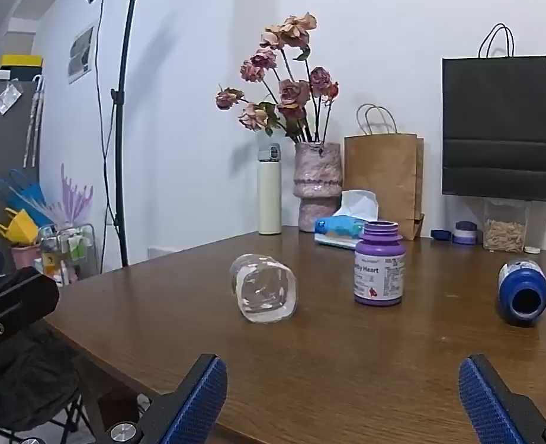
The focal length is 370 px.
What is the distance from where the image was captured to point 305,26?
0.73 m

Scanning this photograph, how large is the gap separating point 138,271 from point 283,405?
471 mm

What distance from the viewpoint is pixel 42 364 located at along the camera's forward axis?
0.91 metres

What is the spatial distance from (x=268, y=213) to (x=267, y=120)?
252mm

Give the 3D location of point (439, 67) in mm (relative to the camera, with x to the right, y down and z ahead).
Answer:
(412, -418, 822)

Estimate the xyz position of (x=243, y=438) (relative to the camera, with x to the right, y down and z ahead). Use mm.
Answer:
(-26, 143, 213)

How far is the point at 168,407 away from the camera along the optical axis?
83mm

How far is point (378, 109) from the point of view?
0.94 metres

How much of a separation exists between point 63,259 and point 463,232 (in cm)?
190.3

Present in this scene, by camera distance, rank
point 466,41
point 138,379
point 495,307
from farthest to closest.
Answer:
point 466,41 > point 495,307 > point 138,379

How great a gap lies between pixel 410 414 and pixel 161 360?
8.98 inches

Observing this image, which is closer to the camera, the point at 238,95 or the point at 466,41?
the point at 466,41

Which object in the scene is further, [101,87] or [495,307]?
[101,87]

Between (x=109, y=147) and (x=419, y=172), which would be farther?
(x=109, y=147)

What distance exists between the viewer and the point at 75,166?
79.81 inches

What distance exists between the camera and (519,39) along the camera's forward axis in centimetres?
68.4

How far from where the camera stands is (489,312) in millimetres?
378

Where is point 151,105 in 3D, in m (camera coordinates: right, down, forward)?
(-0.555, -0.519, 1.508)

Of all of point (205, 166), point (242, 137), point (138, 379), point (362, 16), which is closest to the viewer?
point (138, 379)

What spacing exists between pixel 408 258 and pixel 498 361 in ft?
1.33

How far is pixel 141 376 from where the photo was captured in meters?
0.29

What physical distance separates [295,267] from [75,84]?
2133 millimetres

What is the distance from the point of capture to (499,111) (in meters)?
0.64
